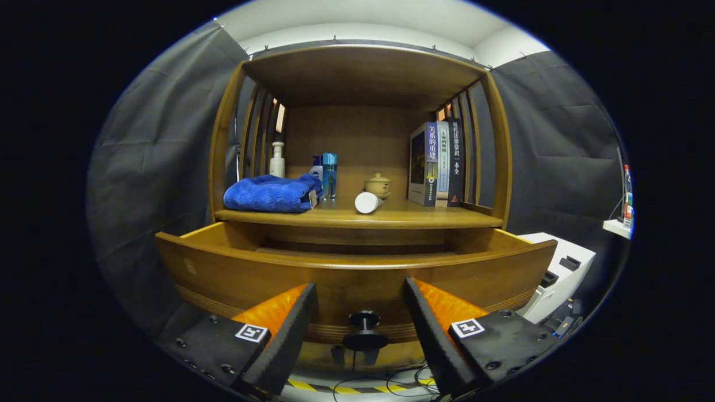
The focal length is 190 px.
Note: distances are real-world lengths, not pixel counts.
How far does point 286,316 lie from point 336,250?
15.48 inches

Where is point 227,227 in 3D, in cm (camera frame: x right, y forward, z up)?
(-25.1, 29.9, -5.6)

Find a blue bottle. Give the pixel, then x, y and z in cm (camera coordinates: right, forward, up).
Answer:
[329, 175], at (-7.9, 52.9, 8.2)

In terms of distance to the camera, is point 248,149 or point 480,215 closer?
point 480,215

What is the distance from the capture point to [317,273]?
0.142 meters

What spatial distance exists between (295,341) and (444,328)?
8.1 centimetres

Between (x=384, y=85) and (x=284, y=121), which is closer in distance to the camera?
(x=384, y=85)

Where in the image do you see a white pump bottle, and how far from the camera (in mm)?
(277, 160), 511 mm

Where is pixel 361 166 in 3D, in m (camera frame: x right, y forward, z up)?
(0.015, 0.639, 0.138)

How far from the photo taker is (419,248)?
487mm

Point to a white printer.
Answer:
(561, 271)

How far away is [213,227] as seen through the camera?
25.6cm

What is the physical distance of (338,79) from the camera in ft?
1.358

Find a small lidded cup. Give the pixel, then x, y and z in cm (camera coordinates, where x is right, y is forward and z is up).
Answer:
(378, 185), at (6.0, 54.7, 5.3)

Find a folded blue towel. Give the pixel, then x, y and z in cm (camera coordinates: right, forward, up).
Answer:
[271, 194], at (-14.6, 30.0, 1.4)

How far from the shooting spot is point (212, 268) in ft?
0.468

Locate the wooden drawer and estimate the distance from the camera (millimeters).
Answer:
(354,278), 142 millimeters

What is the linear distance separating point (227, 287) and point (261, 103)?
500 mm

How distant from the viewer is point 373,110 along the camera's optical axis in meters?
0.614

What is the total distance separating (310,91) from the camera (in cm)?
48.1

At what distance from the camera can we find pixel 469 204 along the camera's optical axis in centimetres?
41.3

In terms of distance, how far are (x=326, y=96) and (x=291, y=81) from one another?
0.154 m

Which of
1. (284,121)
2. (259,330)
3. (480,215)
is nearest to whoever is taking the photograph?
(259,330)
